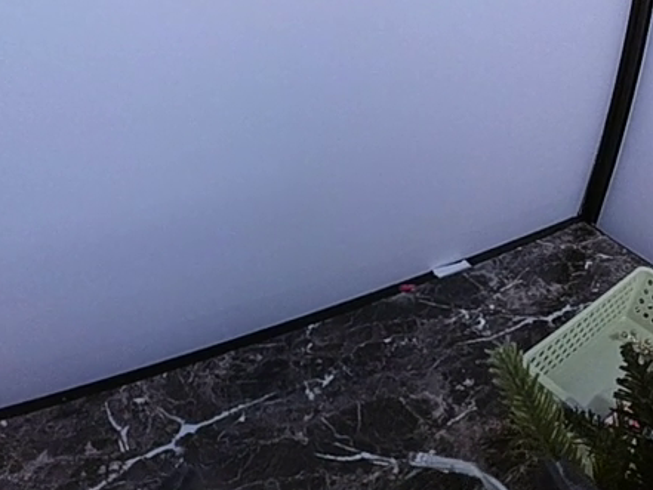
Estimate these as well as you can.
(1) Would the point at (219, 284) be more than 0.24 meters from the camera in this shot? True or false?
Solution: True
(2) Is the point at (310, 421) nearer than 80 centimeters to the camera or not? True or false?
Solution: True
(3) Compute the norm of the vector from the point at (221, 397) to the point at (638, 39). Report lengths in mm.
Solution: I'd say 839 millimeters.
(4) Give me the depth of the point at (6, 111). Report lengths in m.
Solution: That's 0.365 meters.
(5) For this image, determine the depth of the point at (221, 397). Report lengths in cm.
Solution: The camera is 52.1 centimeters from the point at (221, 397).
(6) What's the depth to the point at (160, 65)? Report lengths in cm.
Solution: Around 41.6 centimeters.
